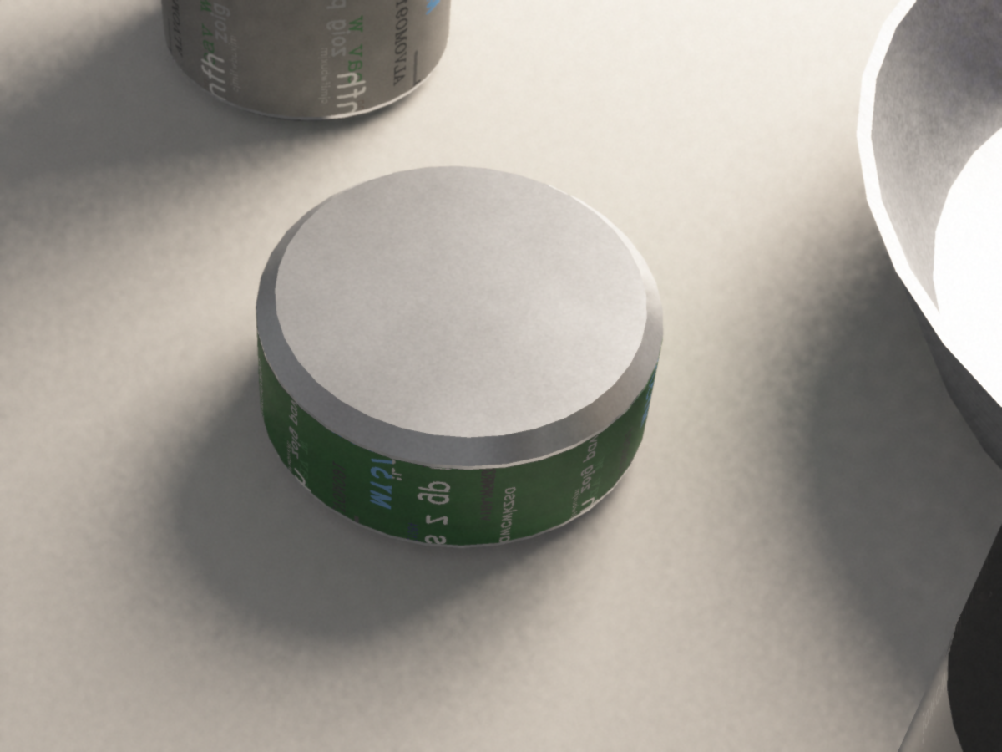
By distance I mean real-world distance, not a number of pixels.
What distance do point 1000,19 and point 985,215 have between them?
2.10 inches

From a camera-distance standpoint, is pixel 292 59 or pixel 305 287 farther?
pixel 292 59

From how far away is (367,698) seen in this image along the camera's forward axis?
0.36 m

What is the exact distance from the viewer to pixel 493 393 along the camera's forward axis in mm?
370

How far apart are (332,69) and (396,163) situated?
2.8 cm

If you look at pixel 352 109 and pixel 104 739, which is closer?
pixel 104 739

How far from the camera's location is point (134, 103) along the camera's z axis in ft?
1.54

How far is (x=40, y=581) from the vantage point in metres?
0.38

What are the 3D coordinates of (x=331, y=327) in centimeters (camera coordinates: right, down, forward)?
(-3.4, -1.0, 37.8)

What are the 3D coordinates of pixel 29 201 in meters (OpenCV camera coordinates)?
(-0.112, -0.041, 0.445)

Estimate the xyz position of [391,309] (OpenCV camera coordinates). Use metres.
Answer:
(-0.022, -0.014, 0.383)

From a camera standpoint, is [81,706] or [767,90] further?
[767,90]

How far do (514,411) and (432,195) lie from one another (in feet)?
0.20

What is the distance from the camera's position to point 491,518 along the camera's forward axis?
376 millimetres

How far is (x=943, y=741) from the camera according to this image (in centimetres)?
23.8

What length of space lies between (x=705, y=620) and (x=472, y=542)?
5.0 centimetres

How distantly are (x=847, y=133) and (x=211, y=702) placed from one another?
0.745 ft

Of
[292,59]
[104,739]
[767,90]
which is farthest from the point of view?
[767,90]

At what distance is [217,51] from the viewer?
1.494ft

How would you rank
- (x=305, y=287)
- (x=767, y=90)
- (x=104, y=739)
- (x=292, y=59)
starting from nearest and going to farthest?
(x=104, y=739)
(x=305, y=287)
(x=292, y=59)
(x=767, y=90)

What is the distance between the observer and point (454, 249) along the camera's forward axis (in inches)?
15.56

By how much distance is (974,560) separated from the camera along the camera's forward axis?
0.40 metres

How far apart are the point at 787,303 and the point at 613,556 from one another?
87 millimetres
